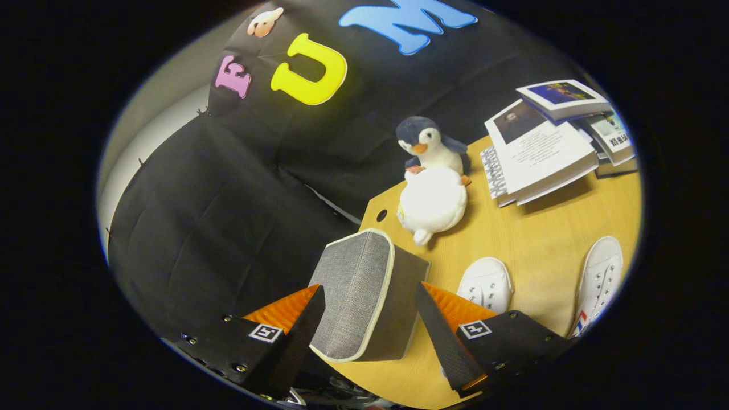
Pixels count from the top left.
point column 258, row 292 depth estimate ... 713 millimetres
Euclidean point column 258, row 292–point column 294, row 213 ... 531 millimetres
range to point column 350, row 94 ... 533 millimetres
